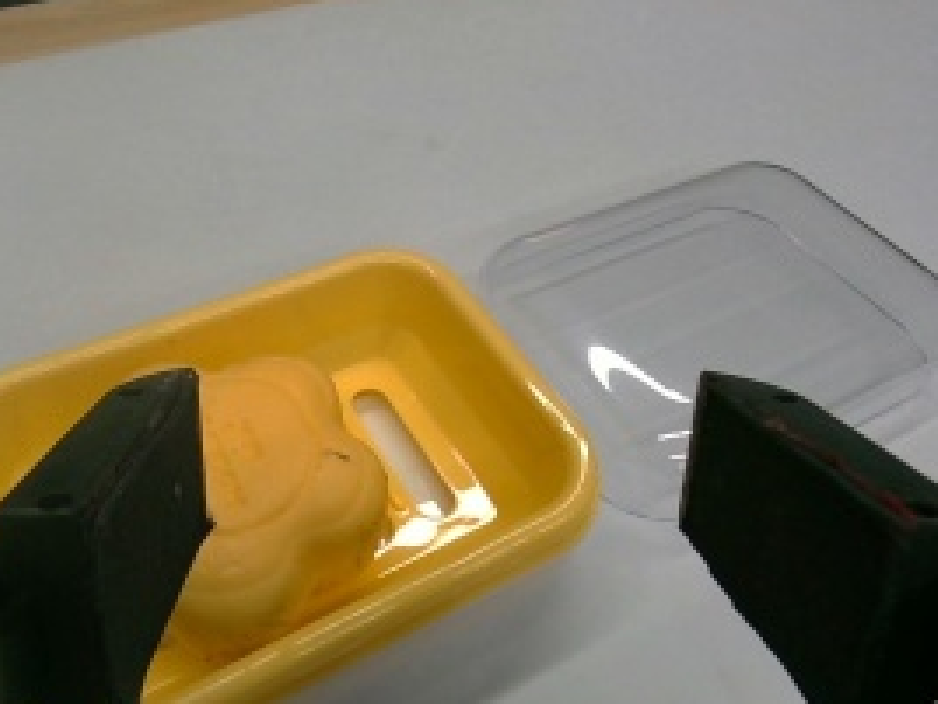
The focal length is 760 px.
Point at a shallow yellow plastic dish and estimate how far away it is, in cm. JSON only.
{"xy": [379, 316], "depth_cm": 20.9}
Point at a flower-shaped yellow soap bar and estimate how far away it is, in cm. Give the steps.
Location: (295, 474)
Opposite edges: (274, 635), (304, 364)
Span in the image = √((304 − 274)² + (635 − 364)²) = 273 px
Actual span ≈ 5.7 cm
Depth = focal length × actual span ÷ span in the image = 760 × 5.7 ÷ 273 = 15.9 cm
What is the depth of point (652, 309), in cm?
24.5
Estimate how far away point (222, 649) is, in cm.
14.0
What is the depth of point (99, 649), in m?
0.068
